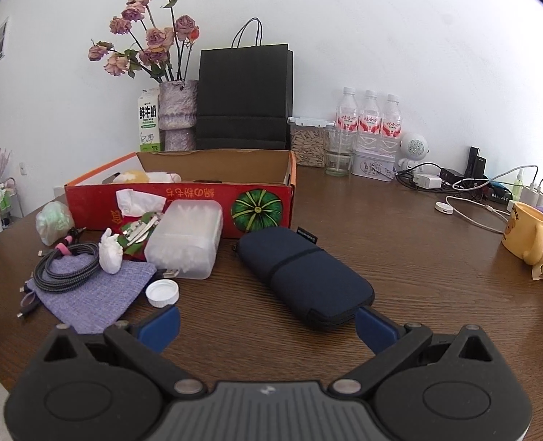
### Can you see whether the surface at (55, 324) or the surface at (486, 175) is farther from the camera?
The surface at (486, 175).

### Find the distance between the surface at (55, 324) and the surface at (180, 119). Give it in millimeters.
666 mm.

### What's the z-distance of the surface at (180, 119) from the camera? Give it in millimeters.
712 mm.

### Estimate depth: the surface at (262, 376). Give it in millimeters.
158 mm.

